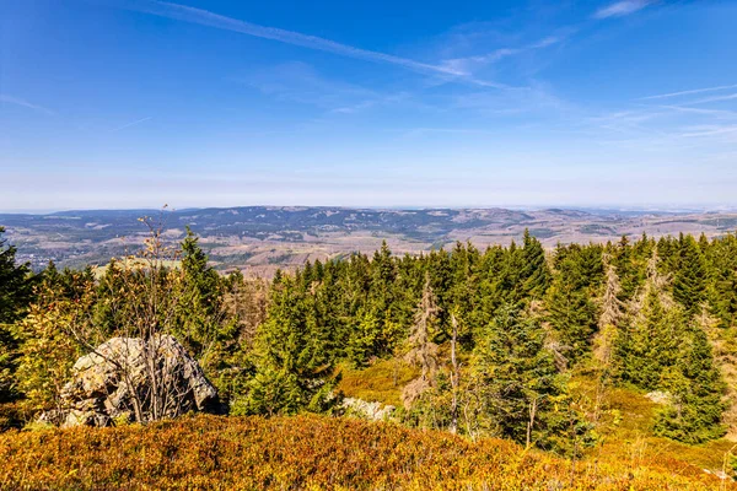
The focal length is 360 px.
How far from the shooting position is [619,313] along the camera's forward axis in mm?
38594

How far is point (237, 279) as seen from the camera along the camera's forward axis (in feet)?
188

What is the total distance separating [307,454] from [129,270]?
21.7ft

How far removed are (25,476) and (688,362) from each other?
120 feet

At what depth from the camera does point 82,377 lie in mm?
11086

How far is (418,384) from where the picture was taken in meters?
17.7

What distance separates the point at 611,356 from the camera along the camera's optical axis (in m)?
36.8

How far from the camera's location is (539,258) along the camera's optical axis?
57.1 metres

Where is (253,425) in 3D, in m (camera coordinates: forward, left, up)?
(8.60, 2.71, -4.25)

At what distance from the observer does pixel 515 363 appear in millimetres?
16516

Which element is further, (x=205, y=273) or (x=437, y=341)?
(x=437, y=341)

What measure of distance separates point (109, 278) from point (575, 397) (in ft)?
49.8

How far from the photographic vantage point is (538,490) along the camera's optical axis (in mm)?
5363

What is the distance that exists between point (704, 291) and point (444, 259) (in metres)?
33.3

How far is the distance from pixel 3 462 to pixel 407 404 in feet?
45.6

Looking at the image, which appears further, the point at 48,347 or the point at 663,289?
the point at 663,289

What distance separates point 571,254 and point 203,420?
61.4 metres

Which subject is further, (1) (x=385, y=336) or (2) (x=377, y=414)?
(1) (x=385, y=336)

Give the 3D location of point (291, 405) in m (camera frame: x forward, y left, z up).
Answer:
(17.50, 3.69, -7.71)

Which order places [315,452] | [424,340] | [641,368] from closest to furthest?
[315,452]
[424,340]
[641,368]

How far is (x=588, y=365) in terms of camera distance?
37.4 m

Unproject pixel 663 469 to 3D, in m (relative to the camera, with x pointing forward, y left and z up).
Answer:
(8.52, -6.92, -5.25)

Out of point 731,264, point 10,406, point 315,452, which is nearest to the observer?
point 315,452
